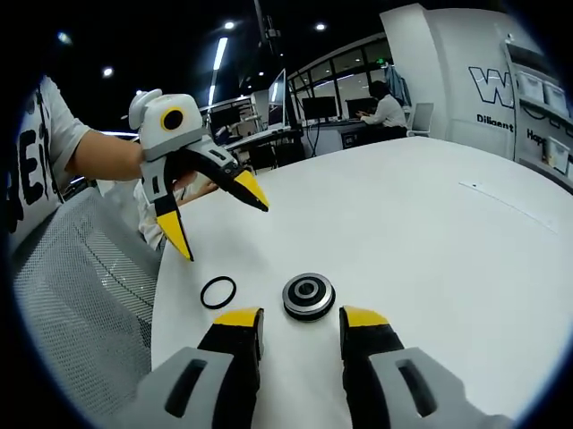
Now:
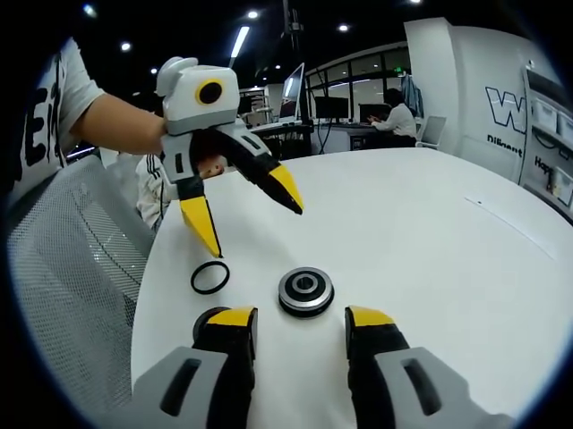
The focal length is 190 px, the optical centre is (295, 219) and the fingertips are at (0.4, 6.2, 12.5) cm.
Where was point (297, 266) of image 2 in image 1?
[298, 273]
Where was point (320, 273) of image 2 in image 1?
[319, 278]
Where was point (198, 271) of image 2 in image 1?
[206, 287]
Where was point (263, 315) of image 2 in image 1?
[270, 321]
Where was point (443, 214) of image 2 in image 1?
[437, 203]
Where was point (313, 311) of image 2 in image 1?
[316, 314]
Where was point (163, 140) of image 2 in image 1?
[142, 167]
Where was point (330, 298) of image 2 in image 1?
[331, 301]
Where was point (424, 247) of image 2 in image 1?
[420, 239]
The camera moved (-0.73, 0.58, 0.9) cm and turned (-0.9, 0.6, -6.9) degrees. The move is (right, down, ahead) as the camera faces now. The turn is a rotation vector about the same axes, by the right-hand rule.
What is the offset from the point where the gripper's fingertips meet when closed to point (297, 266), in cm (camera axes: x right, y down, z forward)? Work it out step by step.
Match in image 1: (298, 273)
Lens distortion: small
Without the rotation = (298, 273) rotated by (0.9, -0.6, 6.9) degrees = (290, 270)
Shift in x = 290 - 297 = -7 px, too small to triangulate
Estimated depth ≈ 18.1 cm
Right of the camera = (x - centre x) × depth / focal length = (297 - 295) × 18.1 / 190 = 0.2 cm
Down from the camera = (y - centre y) × depth / focal length = (266 - 219) × 18.1 / 190 = 4.5 cm
From the fingertips = (right, down, depth) - fingertips = (0.2, 4.5, 18.1) - (0.4, 6.2, 12.5) = (-0.2, -1.7, 5.6) cm
If I closed now, would that point be between the fingertips? no
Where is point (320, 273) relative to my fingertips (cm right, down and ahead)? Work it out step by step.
Match in image 1: (319, 278)
Lens distortion: small
Without the rotation = (319, 278) rotated by (0.9, -0.6, 6.9) degrees = (310, 277)
Shift in x = 310 - 320 = -10 px
Pixels from centre = 310 - 295 = 15 px
Depth = (focal length × move right - pixels from centre × move ahead) / shift = (190 × (-0.73) - 15 × 0.9) / (-10) = (-138.7 - 13.5) / (-10) = -152.2 / (-10) = 15.2 cm
Right of the camera ≈ 2.0 cm
Down from the camera ≈ 4.5 cm
From the fingertips = (right, down, depth) - fingertips = (2.0, 4.5, 15.2) - (0.4, 6.2, 12.5) = (1.6, -1.7, 2.7) cm
If I closed now, would that point be between the fingertips? no
